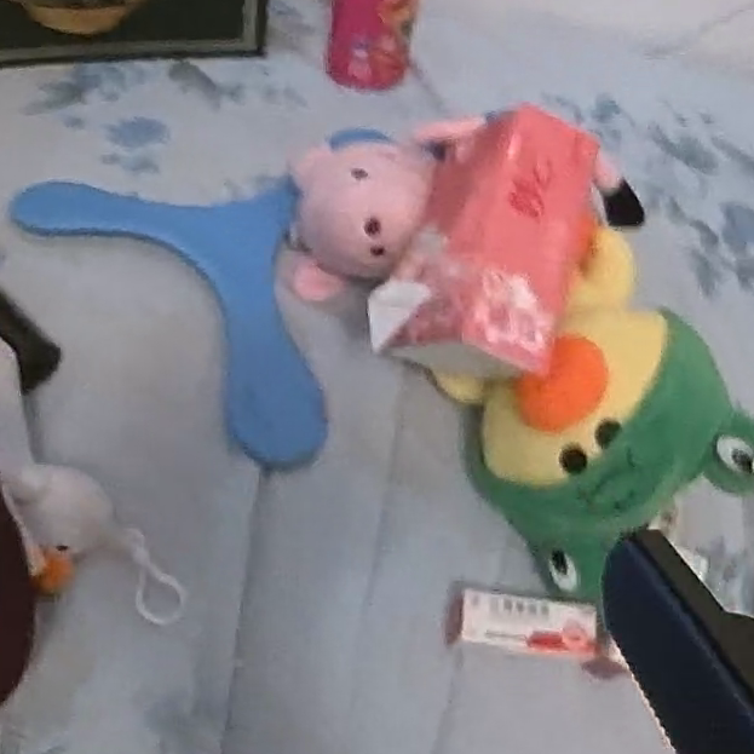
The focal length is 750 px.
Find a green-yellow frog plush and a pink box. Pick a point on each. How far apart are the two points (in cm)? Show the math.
Green-yellow frog plush: pixel (585, 449), depth ≈ 30.6 cm
Pink box: pixel (477, 291), depth ≈ 29.9 cm
Difference in the image plane ≈ 8.6 cm
Depth difference = 30.6 − 29.9 = 0.7 cm
Distance = √(difference in the image plane² + depth difference²) = √(8.6² + 0.7²) = 8.6 cm
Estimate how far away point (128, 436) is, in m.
0.383
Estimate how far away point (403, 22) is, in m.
0.527
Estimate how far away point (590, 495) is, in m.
0.302
